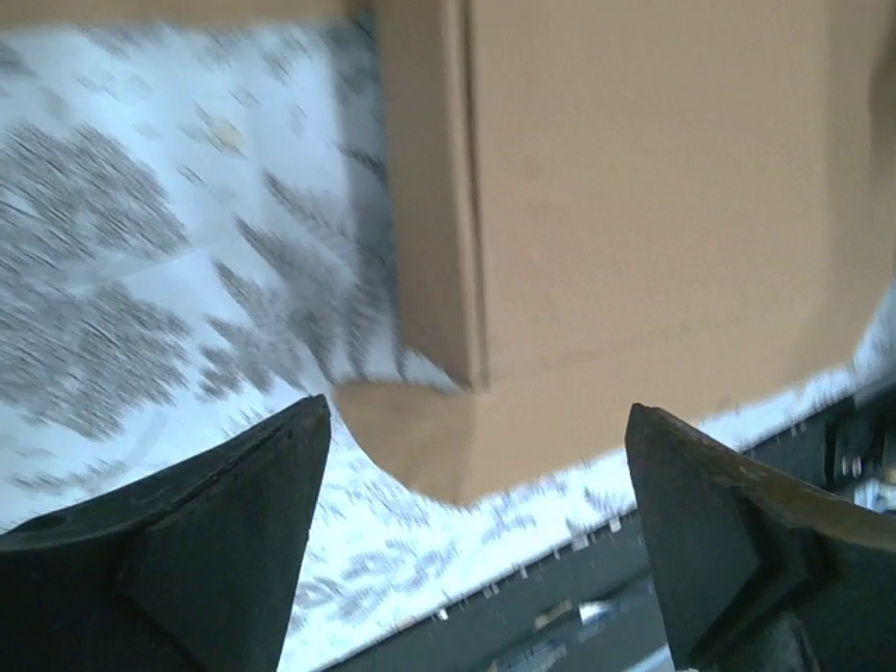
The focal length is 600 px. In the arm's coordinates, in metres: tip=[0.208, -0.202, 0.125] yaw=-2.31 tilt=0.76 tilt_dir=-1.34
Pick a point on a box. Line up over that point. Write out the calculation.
Box: pixel (651, 147)
Where the gripper would land: (346, 321)
Gap right in the image ≈ 0.092 m
Gap up in the image ≈ 0.069 m
Image right, in the arm's axes = (cos(yaw), sin(yaw)) = (cos(-2.31), sin(-2.31)) = (-0.674, -0.739)
Image up, in the arm's axes = (-sin(yaw), cos(yaw)) = (0.739, -0.674)
Move = gap right · image right + gap up · image up = 0.092 · (-0.674, -0.739) + 0.069 · (0.739, -0.674) = (-0.011, -0.114) m
Goal = tip + move = (0.208, -0.202) + (-0.011, -0.114) = (0.197, -0.316) m
Distance to move = √((-0.011)² + (-0.114)²) = 0.115 m
Lined up before moving (within 0.02 m)? 0.115 ≥ 0.02, so no
